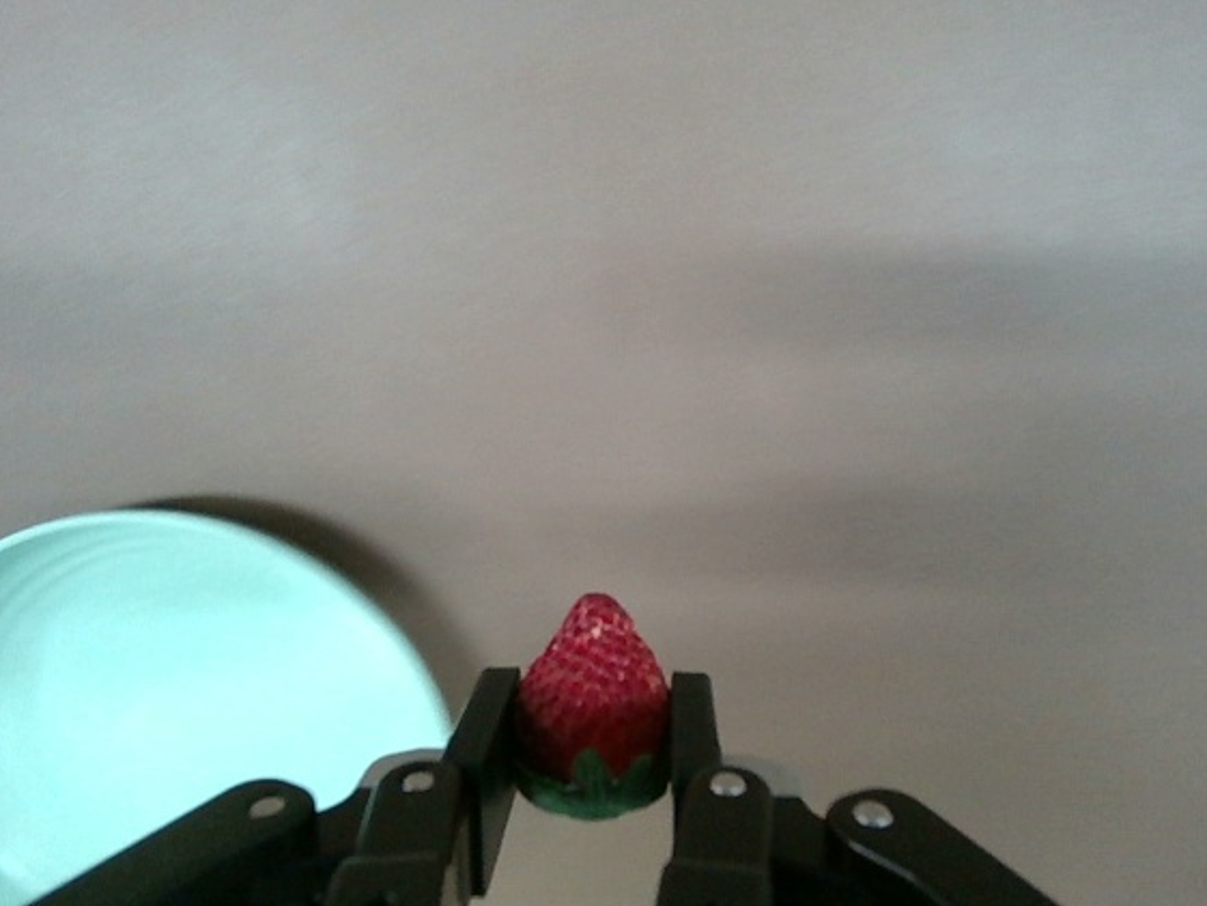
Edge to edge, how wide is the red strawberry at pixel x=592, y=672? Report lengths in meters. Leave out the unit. 0.027
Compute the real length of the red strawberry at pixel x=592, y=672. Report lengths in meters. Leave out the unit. 0.039
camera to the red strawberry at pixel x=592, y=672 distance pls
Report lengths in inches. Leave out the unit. 5.7
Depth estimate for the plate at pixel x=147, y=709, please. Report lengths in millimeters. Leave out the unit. 306
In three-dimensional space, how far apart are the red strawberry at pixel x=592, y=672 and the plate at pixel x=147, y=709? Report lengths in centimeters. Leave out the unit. 24.6
